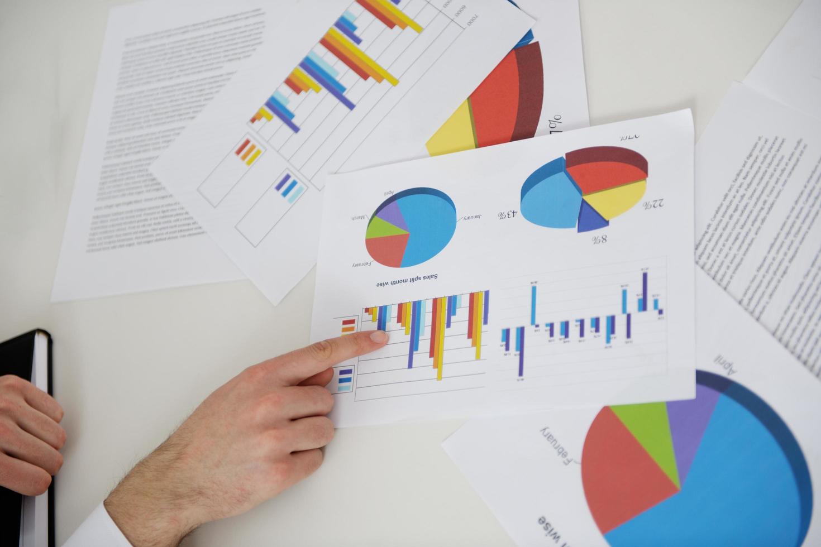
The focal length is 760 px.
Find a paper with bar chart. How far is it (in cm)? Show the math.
Pixel: (515, 274)
Opposite edges: (314, 321), (692, 235)
Size in pixels = sqrt((692 - 314)^2 + (321 - 235)^2) = 388 px
Physical size ≈ 29.7 cm
Distance = focal length * physical size / size in pixels = 760 * 29.7 / 388 = 58.2 cm
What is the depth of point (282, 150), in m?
0.70
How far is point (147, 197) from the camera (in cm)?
73.0
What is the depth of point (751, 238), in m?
0.55
